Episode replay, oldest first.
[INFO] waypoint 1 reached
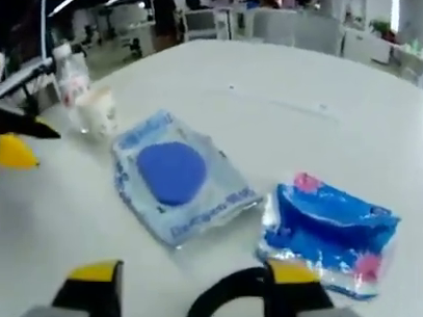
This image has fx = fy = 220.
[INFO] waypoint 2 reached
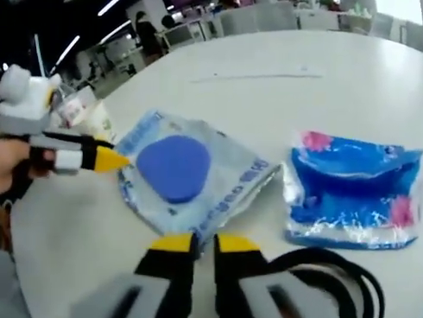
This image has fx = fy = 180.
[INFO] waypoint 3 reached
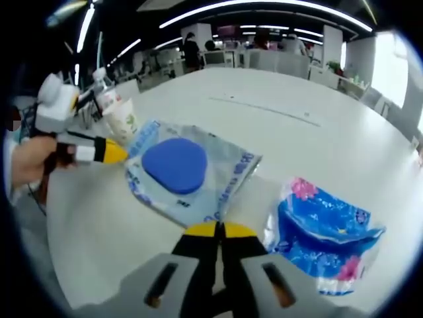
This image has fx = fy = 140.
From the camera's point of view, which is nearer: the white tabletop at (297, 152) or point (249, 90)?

The white tabletop at (297, 152)

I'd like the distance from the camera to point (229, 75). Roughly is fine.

0.60 metres

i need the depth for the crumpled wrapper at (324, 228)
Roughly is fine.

0.08 metres

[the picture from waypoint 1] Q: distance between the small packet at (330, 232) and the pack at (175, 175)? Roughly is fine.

0.18 metres

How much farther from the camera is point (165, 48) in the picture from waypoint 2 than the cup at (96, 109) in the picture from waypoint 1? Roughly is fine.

2.39 metres

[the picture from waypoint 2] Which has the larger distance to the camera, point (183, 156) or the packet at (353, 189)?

Point (183, 156)

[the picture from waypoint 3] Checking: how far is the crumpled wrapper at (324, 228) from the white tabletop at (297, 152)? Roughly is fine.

0.12 metres

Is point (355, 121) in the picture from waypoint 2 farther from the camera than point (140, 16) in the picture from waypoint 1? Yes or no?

No

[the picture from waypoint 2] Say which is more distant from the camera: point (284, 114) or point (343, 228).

Point (284, 114)

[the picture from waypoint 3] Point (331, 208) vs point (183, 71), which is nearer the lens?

Point (331, 208)

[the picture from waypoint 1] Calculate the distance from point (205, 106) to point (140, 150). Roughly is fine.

0.16 metres

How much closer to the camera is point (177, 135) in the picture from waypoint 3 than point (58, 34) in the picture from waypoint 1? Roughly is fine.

3.57 metres

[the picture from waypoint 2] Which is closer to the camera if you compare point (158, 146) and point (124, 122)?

Point (158, 146)

